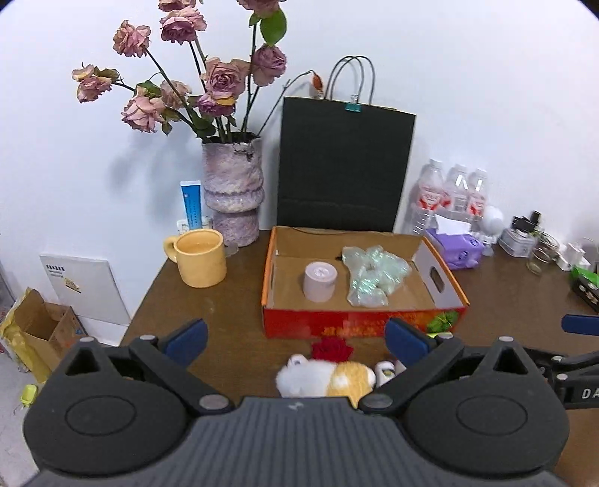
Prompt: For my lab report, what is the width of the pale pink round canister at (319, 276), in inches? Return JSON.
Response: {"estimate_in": 2.1}

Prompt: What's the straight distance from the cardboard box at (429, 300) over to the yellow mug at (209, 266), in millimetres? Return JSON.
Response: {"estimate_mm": 425}

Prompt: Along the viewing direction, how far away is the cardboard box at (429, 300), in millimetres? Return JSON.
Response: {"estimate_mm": 502}

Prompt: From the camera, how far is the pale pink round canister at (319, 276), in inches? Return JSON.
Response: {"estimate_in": 18.6}

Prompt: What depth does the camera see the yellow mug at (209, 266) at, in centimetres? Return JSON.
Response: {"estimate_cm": 48.8}

